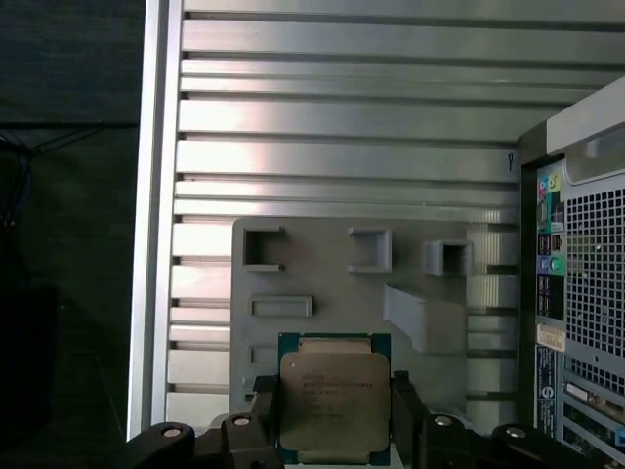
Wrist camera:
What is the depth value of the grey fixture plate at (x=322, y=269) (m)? 0.362 meters
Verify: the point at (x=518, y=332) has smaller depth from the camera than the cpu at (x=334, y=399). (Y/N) N
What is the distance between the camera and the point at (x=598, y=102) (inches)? 10.1 inches
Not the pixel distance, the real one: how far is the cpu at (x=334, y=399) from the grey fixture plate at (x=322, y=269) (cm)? 21.4 centimeters
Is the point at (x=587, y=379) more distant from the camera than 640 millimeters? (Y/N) N
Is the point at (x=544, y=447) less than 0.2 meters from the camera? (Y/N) Y
